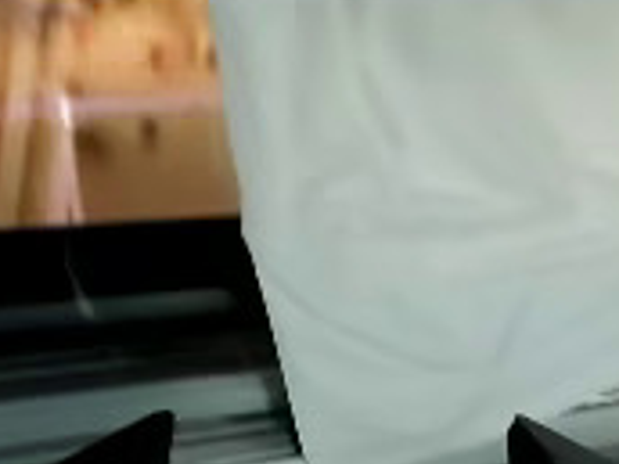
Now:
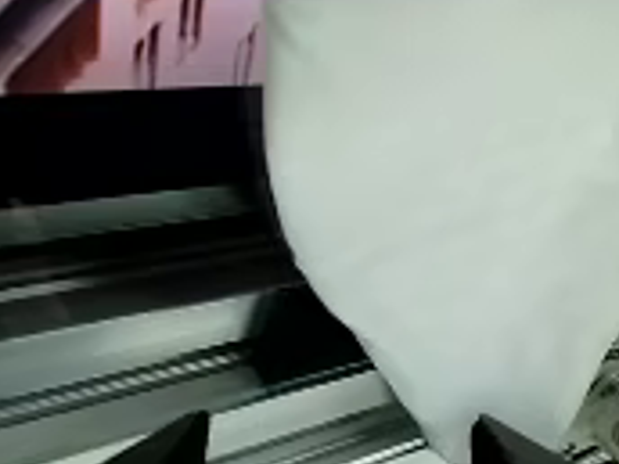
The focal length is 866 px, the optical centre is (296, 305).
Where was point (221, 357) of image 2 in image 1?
[246, 430]
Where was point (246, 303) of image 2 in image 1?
[260, 383]
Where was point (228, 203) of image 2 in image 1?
[226, 298]
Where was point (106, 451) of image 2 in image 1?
out of view
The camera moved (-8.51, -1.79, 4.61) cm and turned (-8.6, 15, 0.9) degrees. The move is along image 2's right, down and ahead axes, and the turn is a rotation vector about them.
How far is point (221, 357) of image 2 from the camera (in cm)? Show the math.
In image 1: (246, 430)
Lens distortion: small
Corrected for the turn = (246, 430) rotated by (8.6, -15, -0.9) degrees = (12, 304)
Parallax in x = 12 − 221 = -209 px
Pixels from centre = 12 − 296 = -284 px
Depth = (focal length × move right − pixels from centre × move ahead) / parallax = (866 × (-8.51) − (-284) × 4.61) / (-209) = (-7369.66 − (-1309.24)) / (-209) = -6060.42 / (-209) = 29.0 cm
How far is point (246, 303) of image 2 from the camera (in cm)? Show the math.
In image 1: (260, 383)
Lens distortion: small
Corrected for the turn = (260, 383) rotated by (8.6, -15, -0.9) degrees = (25, 255)
Parallax in x = 25 − 246 = -221 px
Pixels from centre = 25 − 296 = -271 px
Depth = (focal length × move right − pixels from centre × move ahead) / parallax = (866 × (-8.51) − (-271) × 4.61) / (-221) = (-7369.66 − (-1249.31)) / (-221) = -6120.35 / (-221) = 27.7 cm
